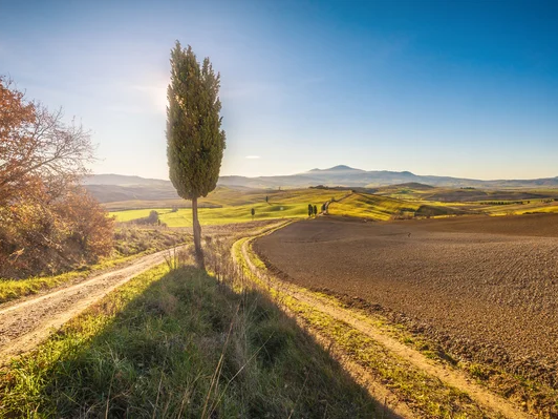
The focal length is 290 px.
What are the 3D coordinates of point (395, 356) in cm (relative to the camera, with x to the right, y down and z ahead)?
(304, 381, 738)

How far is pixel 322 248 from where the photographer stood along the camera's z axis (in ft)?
80.3

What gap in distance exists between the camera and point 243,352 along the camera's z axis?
19.4 feet

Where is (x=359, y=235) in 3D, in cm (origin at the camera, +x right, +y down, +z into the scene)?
(858, 281, 3040)

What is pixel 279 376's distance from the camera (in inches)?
225

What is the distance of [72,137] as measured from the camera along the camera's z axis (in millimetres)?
17291

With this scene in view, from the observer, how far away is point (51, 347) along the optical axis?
17.7 feet

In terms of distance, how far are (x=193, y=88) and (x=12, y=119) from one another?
26.8ft

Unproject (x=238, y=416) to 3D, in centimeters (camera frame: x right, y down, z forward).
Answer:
(-59, 305, 423)

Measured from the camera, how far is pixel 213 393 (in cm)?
457

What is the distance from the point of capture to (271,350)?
714 cm

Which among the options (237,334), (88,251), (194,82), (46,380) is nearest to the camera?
(46,380)

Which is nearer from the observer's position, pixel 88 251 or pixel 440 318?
pixel 440 318

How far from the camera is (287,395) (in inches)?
194

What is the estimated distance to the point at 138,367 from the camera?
16.8 ft

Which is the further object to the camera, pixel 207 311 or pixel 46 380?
pixel 207 311

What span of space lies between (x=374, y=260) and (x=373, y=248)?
13.6 ft

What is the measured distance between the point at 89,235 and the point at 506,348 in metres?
23.1

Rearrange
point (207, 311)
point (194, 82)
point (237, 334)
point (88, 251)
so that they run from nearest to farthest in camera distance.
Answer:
point (237, 334)
point (207, 311)
point (194, 82)
point (88, 251)

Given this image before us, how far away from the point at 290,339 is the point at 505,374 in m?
4.81

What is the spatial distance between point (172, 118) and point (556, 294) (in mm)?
18725

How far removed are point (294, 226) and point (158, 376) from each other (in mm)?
36303

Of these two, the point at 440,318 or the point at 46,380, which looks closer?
the point at 46,380
